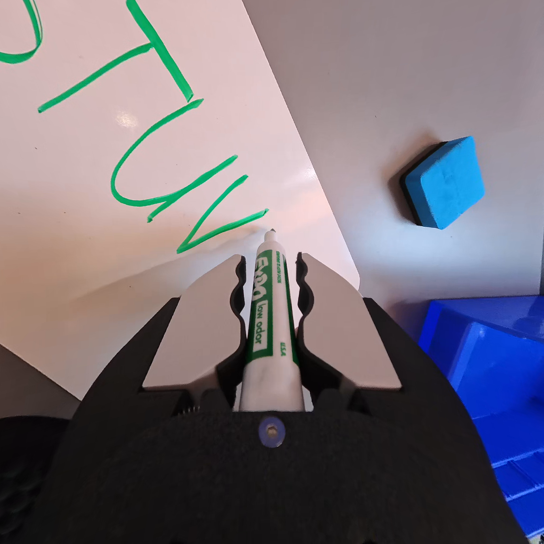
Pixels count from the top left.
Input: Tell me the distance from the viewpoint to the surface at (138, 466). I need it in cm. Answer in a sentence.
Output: The surface at (138, 466) sits about 4.5 cm away.
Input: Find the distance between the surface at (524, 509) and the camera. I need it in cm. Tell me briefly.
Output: About 23.1 cm from the camera.
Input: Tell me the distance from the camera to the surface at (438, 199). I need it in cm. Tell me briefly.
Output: 16.9 cm, roughly.
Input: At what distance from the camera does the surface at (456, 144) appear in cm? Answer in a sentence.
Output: I'd estimate 16.2 cm.
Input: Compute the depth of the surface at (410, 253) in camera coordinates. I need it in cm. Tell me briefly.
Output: Roughly 20.5 cm.
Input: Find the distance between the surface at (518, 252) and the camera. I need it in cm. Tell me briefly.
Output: 24.1 cm, roughly.
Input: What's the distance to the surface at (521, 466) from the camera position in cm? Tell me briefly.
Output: Roughly 26.7 cm from the viewpoint.
